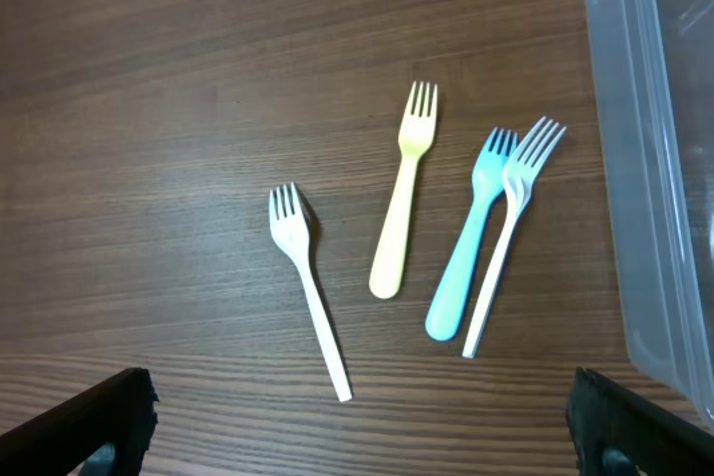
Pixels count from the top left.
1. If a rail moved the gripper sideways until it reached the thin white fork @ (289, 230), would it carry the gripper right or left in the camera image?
left
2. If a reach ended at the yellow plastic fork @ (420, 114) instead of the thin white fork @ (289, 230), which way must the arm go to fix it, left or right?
left
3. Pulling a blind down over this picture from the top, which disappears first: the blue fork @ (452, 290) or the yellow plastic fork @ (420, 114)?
the yellow plastic fork
